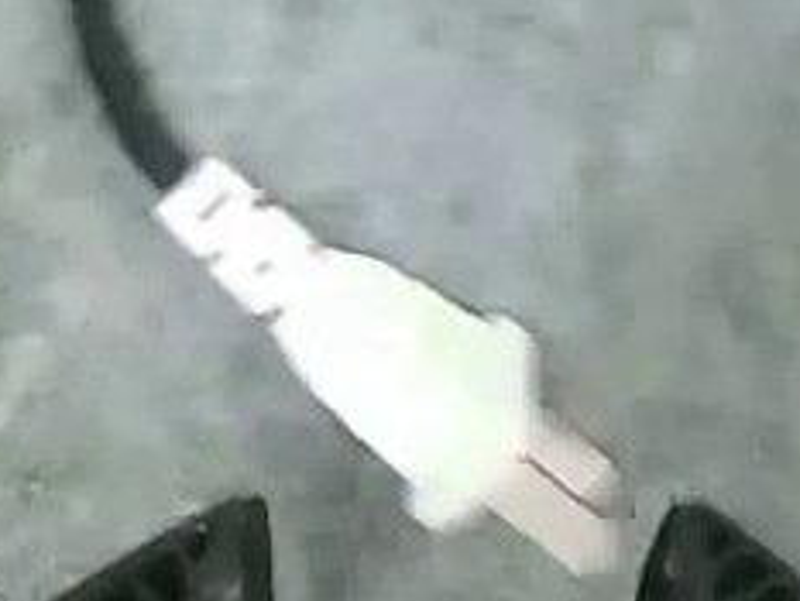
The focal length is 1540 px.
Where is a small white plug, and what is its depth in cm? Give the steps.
Pixel: (424, 379)
Endpoints: (342, 417), (467, 310)
Span in pixels = √((467 − 342)² + (417 − 310)²) = 165 px
Physical span ≈ 1.7 cm
Distance = focal length × physical span ÷ span in pixels = 1540 × 1.7 ÷ 165 = 15.9 cm
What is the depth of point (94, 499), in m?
0.159
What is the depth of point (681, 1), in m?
0.158
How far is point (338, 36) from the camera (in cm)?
14.9
